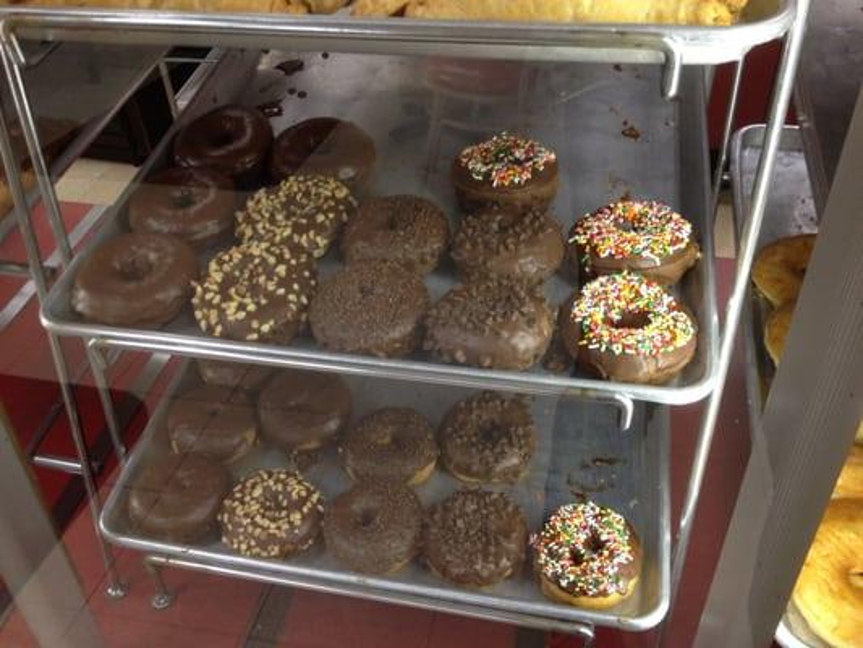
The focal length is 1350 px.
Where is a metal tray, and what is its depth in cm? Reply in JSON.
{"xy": [421, 170], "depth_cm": 105.8}
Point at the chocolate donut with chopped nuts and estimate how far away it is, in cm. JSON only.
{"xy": [491, 324], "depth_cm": 93.0}
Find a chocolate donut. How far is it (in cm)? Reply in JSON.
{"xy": [629, 331], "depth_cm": 91.7}
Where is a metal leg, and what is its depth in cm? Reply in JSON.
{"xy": [159, 584], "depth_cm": 112.1}
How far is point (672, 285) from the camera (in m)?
0.98
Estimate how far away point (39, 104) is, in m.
0.91
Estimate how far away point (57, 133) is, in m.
0.94
